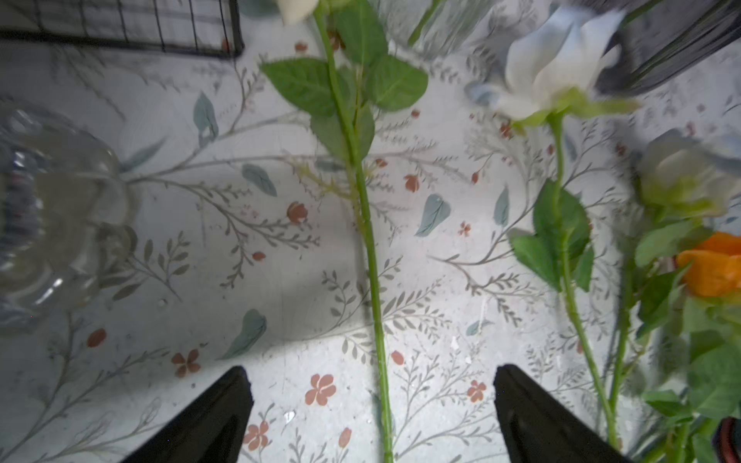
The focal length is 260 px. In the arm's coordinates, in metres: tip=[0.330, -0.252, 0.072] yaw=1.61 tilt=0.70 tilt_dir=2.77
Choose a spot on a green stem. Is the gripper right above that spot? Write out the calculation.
Green stem: pixel (366, 227)
Where the gripper would land: (338, 341)
Error right in the picture ~ 0.014 m
Error up in the picture ~ 0.062 m
Picture right, in the arm's axes = (cos(yaw), sin(yaw)) = (cos(1.61), sin(1.61)) = (-0.039, 0.999)
Picture up, in the arm's axes = (-sin(yaw), cos(yaw)) = (-0.999, -0.039)
Move = error right * picture right + error up * picture up = 0.014 * (-0.039, 0.999) + 0.062 * (-0.999, -0.039) = (-0.062, 0.012) m
New position = tip + move = (0.330, -0.252) + (-0.062, 0.012) = (0.268, -0.240) m
Length of the move = sqrt((-0.062)**2 + 0.012**2) = 0.063 m
Lined up (within 0.02 m)? 0.063 >= 0.02, so no
